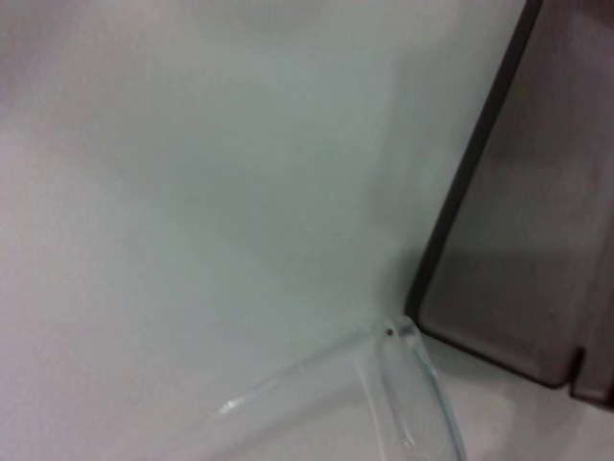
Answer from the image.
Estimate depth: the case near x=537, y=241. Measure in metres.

0.23 m.

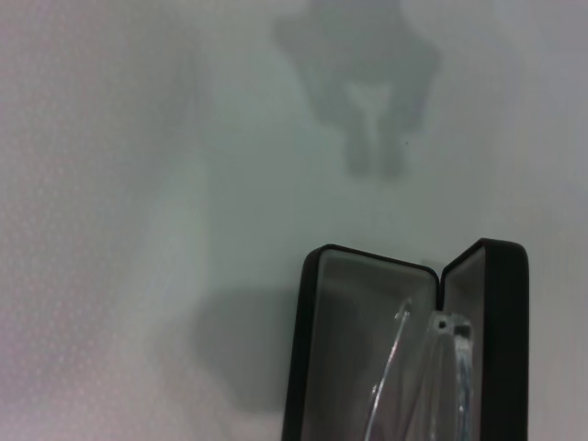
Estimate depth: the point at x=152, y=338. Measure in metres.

0.22 m.

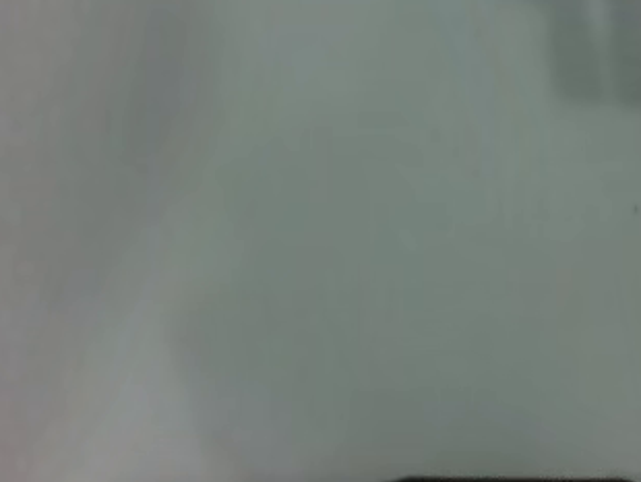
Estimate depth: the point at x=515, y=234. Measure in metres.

0.29 m.

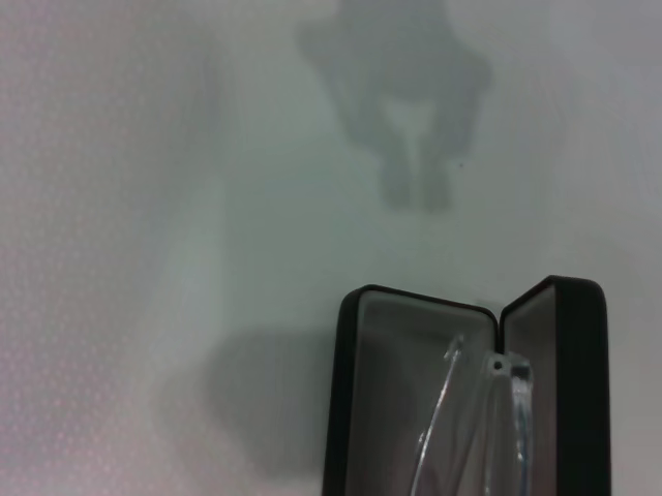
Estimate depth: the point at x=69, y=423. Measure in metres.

0.20 m.

